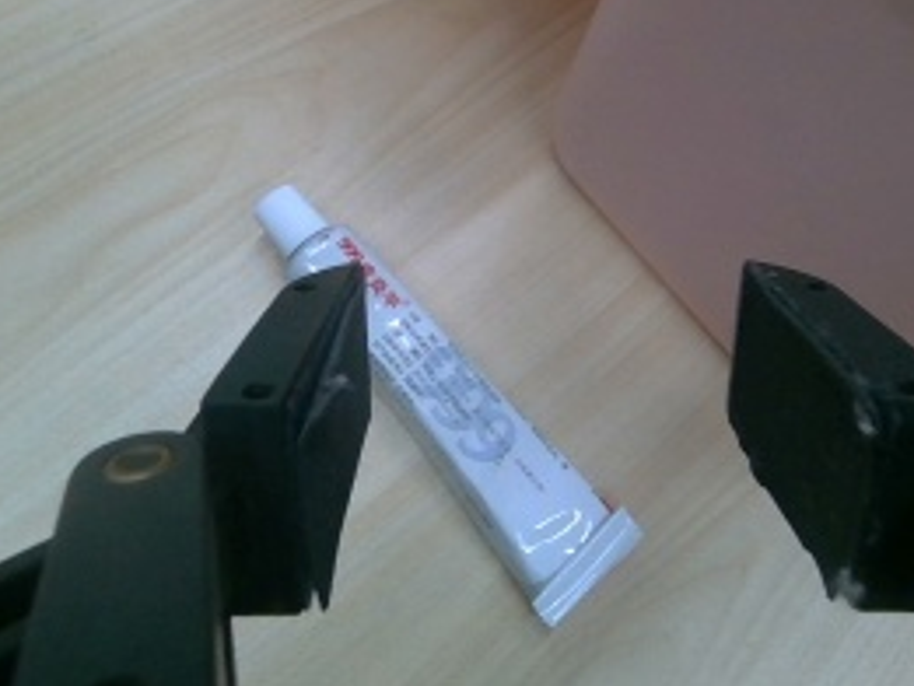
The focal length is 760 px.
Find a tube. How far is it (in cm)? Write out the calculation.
Location: (457, 414)
Edges: (337, 229), (596, 582)
Apparent size = √((596 − 337)² + (582 − 229)²) = 438 px
Actual size ≈ 10.8 cm
Distance = focal length × actual size / apparent size = 760 × 10.8 / 438 = 18.7 cm
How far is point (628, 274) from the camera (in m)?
0.223
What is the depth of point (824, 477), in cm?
7.9
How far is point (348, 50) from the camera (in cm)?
22.9
